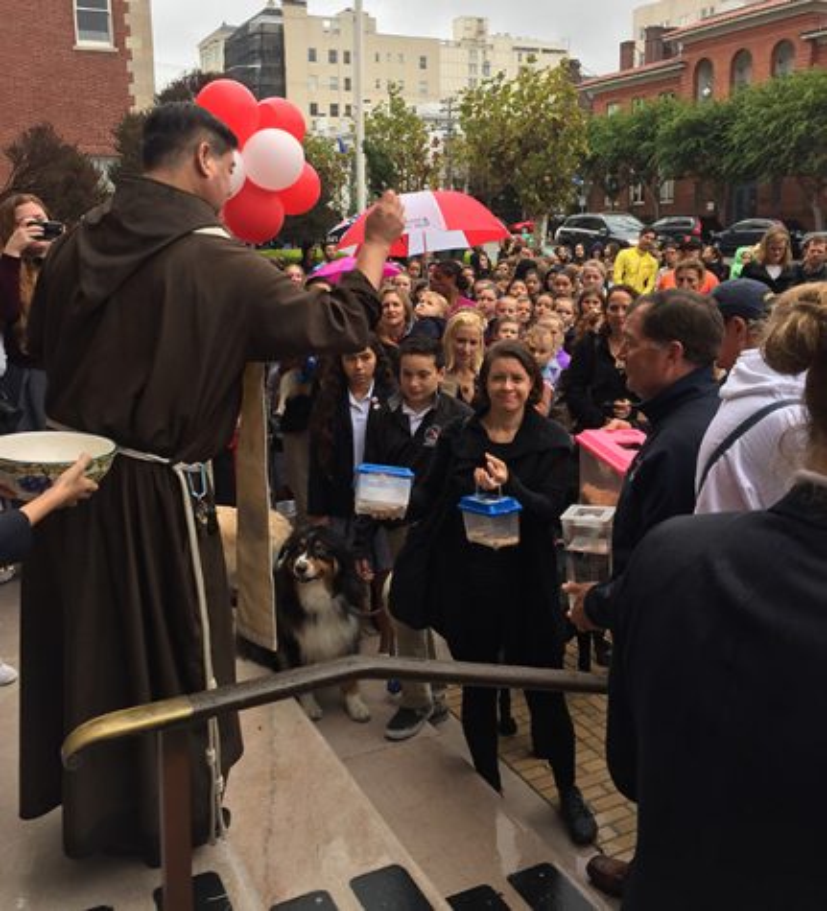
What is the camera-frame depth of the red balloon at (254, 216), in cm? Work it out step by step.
Edges: (226, 203), (282, 227)
True size parallel to the image plane ~ 26.0 cm
Size in pixels = sqrt((282 - 226)**2 + (227 - 203)**2) = 61 px
Focal length ~ 920 px
Depth = focal length * true size / size in pixels = 920 * 26.0 / 61 = 392.1 cm
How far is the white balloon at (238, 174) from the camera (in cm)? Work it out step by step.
Edges: (240, 152), (233, 197)
True size parallel to the image plane ~ 18.7 cm
Size in pixels = sqrt((240 - 233)**2 + (197 - 152)**2) = 46 px
Depth = focal length * true size / size in pixels = 920 * 18.7 / 46 = 374.0 cm
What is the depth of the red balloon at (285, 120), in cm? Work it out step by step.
Edges: (258, 110), (307, 126)
True size parallel to the image plane ~ 23.8 cm
Size in pixels = sqrt((307 - 258)**2 + (126 - 110)**2) = 52 px
Depth = focal length * true size / size in pixels = 920 * 23.8 / 52 = 421.1 cm
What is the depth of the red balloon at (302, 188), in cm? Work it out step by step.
Edges: (318, 174), (285, 214)
True size parallel to the image plane ~ 23.4 cm
Size in pixels = sqrt((318 - 285)**2 + (214 - 174)**2) = 52 px
Depth = focal length * true size / size in pixels = 920 * 23.4 / 52 = 414.0 cm
